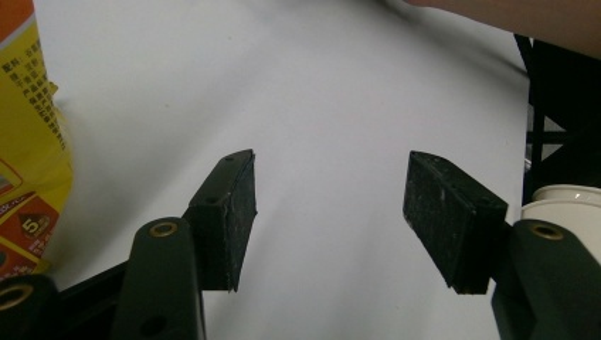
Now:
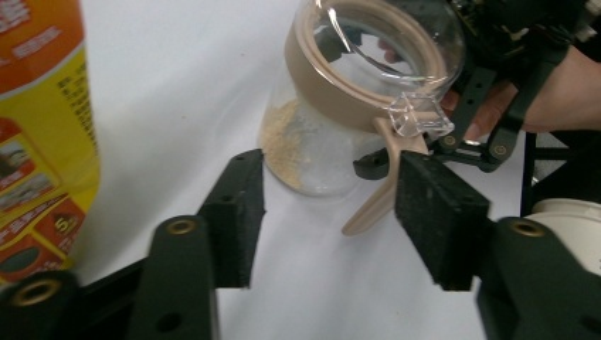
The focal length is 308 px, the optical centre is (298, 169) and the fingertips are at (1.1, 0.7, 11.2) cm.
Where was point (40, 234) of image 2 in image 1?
[4, 237]
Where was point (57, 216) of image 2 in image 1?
[24, 216]
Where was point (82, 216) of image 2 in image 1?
[55, 215]
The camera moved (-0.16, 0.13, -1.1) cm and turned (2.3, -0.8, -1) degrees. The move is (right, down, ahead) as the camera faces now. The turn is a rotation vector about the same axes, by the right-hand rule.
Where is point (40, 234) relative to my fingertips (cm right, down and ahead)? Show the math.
In image 1: (4, 237)
Lens distortion: small
Without the rotation = (4, 237) rotated by (-2.3, 0.8, 1) degrees = (8, 244)
Disparity in x = 8 - 40 = -32 px
Pixels from centre = 8 - 298 = -290 px
Depth = (focal length * move right - pixels from centre * move ahead) / disparity = (308 * (-0.16) - (-290) * (-1.1)) / (-32) = (-49.28 - 319) / (-32) = -368.28 / (-32) = 11.5 cm
Right of the camera ≈ -9.8 cm
Down from the camera ≈ 2.5 cm
From the fingertips = (right, down, depth) - fingertips = (-9.8, 2.5, 11.5) - (1.1, 0.7, 11.2) = (-10.9, 1.8, 0.3) cm
Is that point where the fingertips would close? no
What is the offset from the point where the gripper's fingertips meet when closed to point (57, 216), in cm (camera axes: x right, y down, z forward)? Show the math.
In image 1: (24, 216)
Lens distortion: small
Without the rotation = (24, 216) rotated by (-2.3, 0.8, 1) degrees = (29, 223)
Disparity in x = 29 - 57 = -28 px
Pixels from centre = 29 - 298 = -269 px
Depth = (focal length * move right - pixels from centre * move ahead) / disparity = (308 * (-0.16) - (-269) * (-1.1)) / (-28) = (-49.28 - 295.9) / (-28) = -345.18 / (-28) = 12.3 cm
Right of the camera ≈ -9.8 cm
Down from the camera ≈ 1.9 cm
From the fingertips = (right, down, depth) - fingertips = (-9.8, 1.9, 12.3) - (1.1, 0.7, 11.2) = (-10.9, 1.2, 1.1) cm
Is that point where the fingertips would close? no
